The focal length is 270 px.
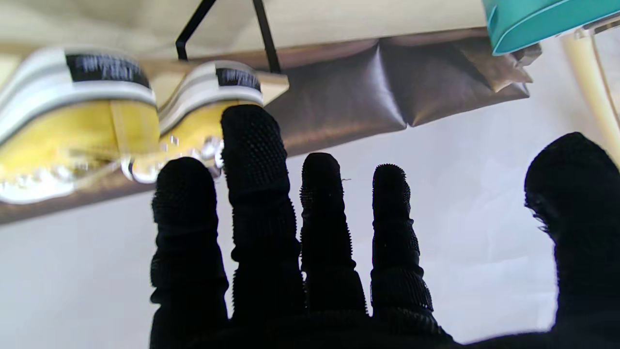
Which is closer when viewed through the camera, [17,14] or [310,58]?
[17,14]

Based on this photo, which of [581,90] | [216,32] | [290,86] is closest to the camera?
[216,32]

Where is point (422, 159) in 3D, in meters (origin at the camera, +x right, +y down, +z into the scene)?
(0.222, -0.026, 0.554)

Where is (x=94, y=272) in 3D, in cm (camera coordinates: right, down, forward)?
(-31.8, 14.4, 37.4)

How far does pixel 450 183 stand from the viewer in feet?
1.823

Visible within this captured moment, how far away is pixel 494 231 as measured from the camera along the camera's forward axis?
21.78 inches

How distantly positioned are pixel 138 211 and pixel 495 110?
29.44 inches

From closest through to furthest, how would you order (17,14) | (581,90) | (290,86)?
(17,14) → (290,86) → (581,90)

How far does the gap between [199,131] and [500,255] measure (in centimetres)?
61.3

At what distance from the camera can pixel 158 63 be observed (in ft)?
0.678

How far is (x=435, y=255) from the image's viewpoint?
1.694 feet

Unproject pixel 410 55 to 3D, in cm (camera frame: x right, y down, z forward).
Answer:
(21.0, -26.1, 59.4)

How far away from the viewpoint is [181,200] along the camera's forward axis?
85mm

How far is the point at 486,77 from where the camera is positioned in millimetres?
625

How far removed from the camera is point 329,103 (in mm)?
533

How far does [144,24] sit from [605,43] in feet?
3.691

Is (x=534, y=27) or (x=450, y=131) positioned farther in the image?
(x=450, y=131)

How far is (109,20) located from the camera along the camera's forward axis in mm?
336

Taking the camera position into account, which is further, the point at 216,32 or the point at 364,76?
the point at 364,76

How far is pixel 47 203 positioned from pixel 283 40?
43.6 centimetres

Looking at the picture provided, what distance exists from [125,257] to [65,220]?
0.094 metres

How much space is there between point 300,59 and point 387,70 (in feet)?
0.633

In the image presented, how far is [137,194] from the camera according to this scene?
0.405 meters
